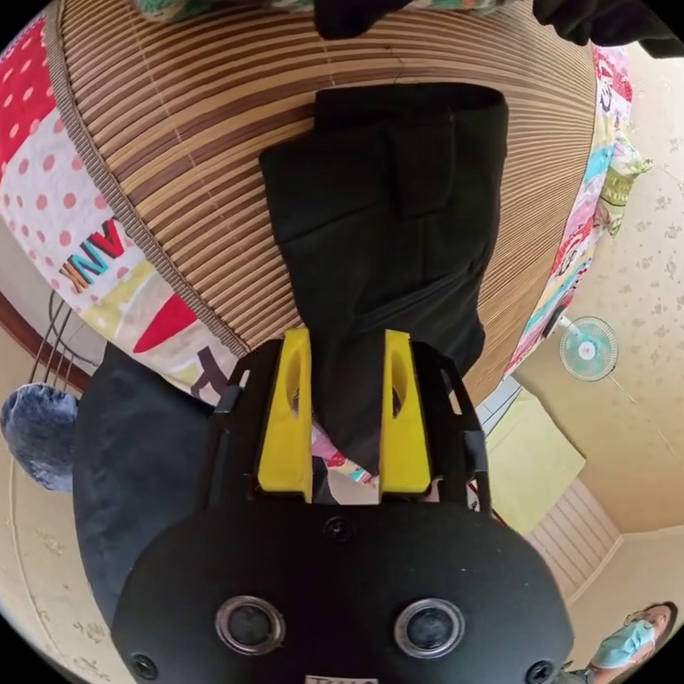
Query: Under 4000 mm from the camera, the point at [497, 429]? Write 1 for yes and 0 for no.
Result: 1
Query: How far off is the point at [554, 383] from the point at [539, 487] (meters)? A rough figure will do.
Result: Around 0.94 m, point to point.
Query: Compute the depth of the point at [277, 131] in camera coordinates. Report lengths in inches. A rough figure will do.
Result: Somewhere near 4 in.
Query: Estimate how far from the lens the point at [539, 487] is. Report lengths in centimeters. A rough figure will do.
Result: That's 152 cm.
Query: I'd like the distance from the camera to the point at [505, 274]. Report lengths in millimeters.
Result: It's about 414 mm away.
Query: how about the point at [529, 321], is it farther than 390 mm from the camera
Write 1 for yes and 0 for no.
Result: 1
